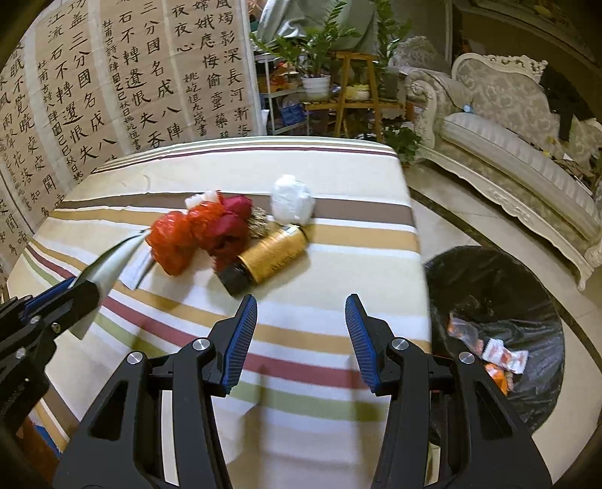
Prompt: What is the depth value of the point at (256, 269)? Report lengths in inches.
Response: 6.3 in

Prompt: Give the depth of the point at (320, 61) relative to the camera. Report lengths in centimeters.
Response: 95.0 cm

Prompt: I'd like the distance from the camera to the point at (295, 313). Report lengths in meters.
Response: 0.151 m

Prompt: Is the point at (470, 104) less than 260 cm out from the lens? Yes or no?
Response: Yes

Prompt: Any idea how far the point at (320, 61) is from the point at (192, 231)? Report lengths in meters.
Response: 1.246 m

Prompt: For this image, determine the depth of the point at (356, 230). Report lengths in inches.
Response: 7.9 in

